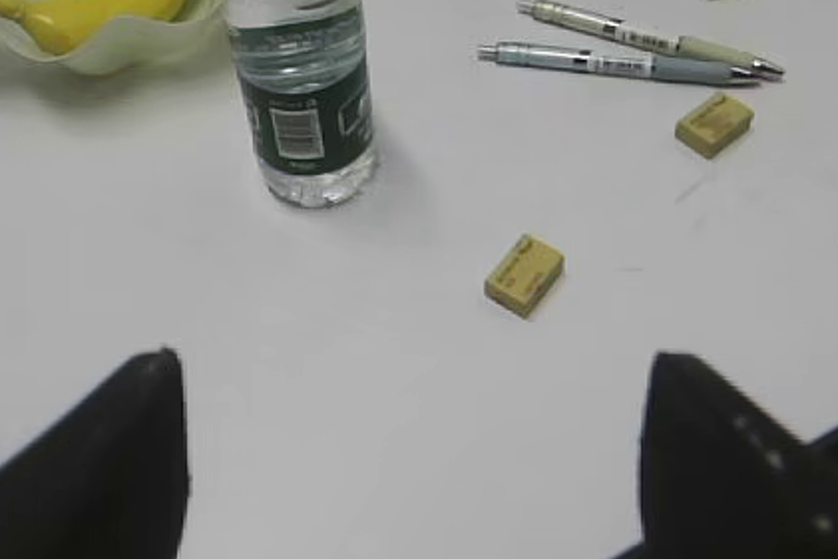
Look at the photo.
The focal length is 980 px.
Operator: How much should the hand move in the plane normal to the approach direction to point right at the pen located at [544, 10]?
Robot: The gripper should go 8.1 centimeters to the right and 4.7 centimeters down.
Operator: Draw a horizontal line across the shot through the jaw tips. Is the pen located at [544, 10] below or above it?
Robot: The pen located at [544, 10] appears above the jaw tips in the shot.
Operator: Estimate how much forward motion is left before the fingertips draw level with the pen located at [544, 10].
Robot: About 43.8 centimeters.
